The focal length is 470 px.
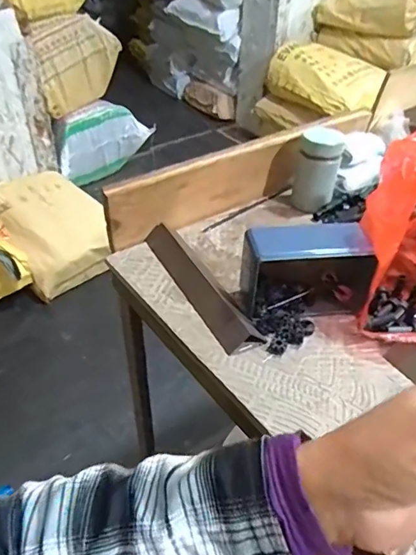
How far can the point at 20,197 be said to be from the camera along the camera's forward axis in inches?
78.72

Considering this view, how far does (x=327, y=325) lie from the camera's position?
580 millimetres

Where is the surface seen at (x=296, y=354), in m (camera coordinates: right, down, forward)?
(0.101, 0.087, 0.532)

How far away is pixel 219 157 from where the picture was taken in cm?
70.5

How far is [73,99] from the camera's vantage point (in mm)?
2437

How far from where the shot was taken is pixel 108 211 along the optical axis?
2.061 feet

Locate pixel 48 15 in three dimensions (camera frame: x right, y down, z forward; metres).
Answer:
(-0.715, -1.178, 2.146)

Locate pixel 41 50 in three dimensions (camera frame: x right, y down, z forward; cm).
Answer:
(-77.2, -104.8, 220.4)

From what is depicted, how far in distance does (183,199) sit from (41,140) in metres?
1.89

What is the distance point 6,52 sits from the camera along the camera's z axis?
2.03 m

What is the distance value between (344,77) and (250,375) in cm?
258.1

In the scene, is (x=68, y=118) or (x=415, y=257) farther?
(x=68, y=118)

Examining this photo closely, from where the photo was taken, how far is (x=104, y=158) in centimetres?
256.7

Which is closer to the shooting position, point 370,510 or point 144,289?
point 370,510

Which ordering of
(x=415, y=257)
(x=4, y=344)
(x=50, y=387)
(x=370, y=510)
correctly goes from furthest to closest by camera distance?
(x=4, y=344) → (x=50, y=387) → (x=415, y=257) → (x=370, y=510)

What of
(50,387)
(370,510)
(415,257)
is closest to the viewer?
(370,510)

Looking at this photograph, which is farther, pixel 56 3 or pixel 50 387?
pixel 56 3

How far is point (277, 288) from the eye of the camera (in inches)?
23.21

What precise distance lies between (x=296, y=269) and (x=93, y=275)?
56.58 inches

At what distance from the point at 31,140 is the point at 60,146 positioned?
142mm

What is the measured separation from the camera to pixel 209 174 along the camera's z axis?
704 mm

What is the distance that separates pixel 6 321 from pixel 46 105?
1120mm

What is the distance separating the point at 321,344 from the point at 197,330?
5.76 inches
